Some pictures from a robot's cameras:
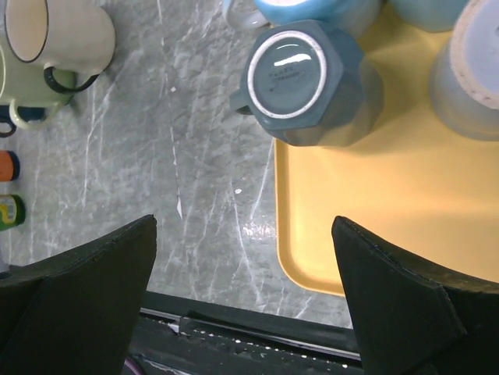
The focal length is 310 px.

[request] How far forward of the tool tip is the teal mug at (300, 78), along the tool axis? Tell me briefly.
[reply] 7.0 centimetres or so.
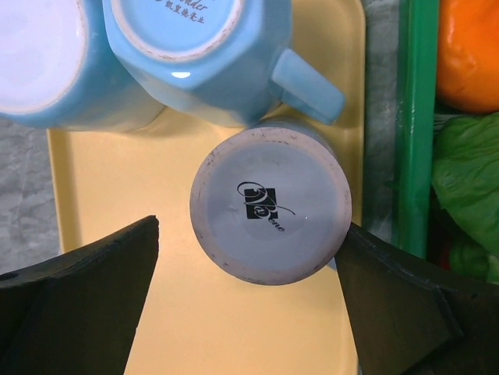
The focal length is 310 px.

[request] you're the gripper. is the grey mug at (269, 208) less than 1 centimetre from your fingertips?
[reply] no
